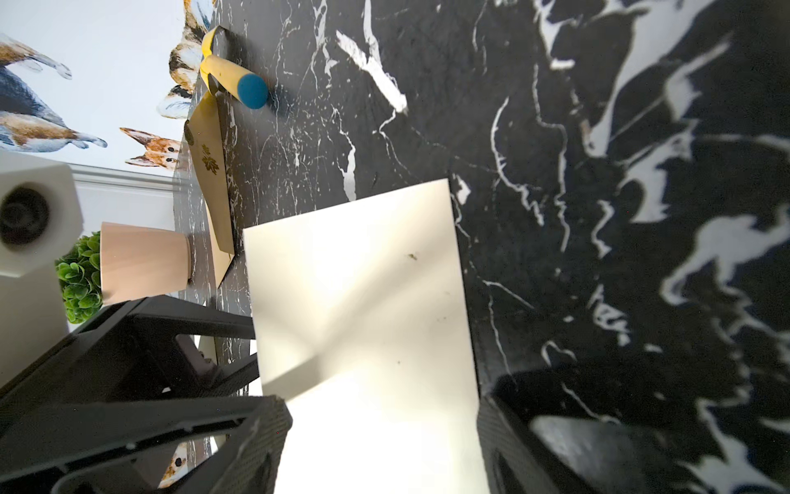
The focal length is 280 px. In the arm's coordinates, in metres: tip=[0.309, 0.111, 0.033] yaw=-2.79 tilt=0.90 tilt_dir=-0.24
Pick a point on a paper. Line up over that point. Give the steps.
Paper: pixel (363, 340)
Going straight down, the gripper lands at: (420, 388)
Gap right in the picture ≈ -0.026 m
Gap up in the picture ≈ 0.014 m
Picture right, in the arm's axes = (cos(yaw), sin(yaw)) = (cos(-2.79), sin(-2.79)) = (-0.939, -0.344)
Picture up, in the arm's axes = (-sin(yaw), cos(yaw)) = (0.344, -0.939)
Move = gap right · picture right + gap up · picture up = -0.026 · (-0.939, -0.344) + 0.014 · (0.344, -0.939) = (0.029, -0.004) m
Goal = tip + move = (0.309, 0.111) + (0.029, -0.004) = (0.338, 0.107) m
Length of the move = √(0.029² + (-0.004)²) = 0.029 m
Lined up before the move (within 0.02 m)? 0.029 ≥ 0.02, so no
